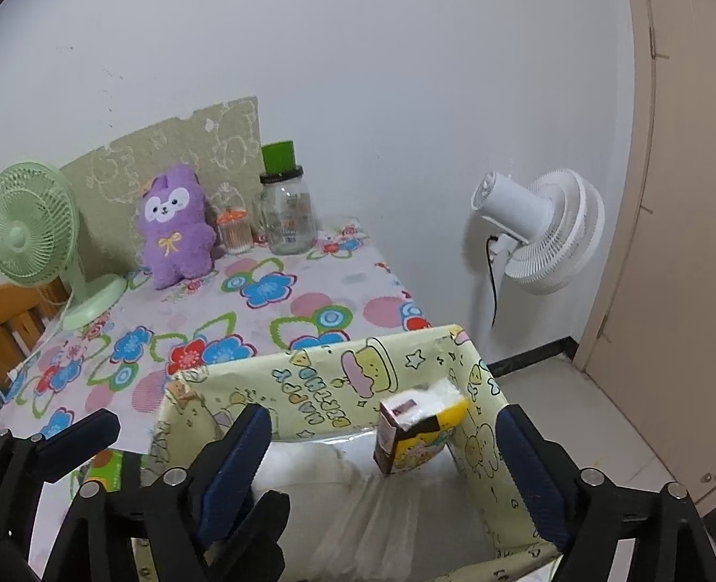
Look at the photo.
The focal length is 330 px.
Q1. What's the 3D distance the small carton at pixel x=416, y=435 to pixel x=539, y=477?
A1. About 115 mm.

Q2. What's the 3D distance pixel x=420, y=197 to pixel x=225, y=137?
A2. About 431 mm.

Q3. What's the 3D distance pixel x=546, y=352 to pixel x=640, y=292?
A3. About 481 mm.

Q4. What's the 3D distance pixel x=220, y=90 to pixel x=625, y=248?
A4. About 1187 mm.

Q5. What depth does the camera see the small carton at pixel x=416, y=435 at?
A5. About 175 mm.

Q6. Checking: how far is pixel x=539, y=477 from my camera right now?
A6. About 66 mm.

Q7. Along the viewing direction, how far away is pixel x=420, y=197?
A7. About 708 mm.

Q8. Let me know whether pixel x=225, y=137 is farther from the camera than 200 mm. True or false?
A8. True.

